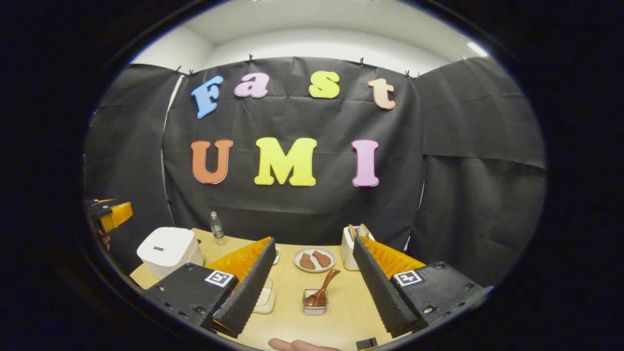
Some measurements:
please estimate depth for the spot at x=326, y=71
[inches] 33.8
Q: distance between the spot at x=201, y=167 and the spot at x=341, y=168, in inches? 34.2
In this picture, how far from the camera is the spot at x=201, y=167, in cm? 78.4
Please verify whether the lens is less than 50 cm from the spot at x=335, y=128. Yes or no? no
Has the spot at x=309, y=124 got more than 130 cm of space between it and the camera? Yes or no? no
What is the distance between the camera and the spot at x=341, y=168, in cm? 91.9
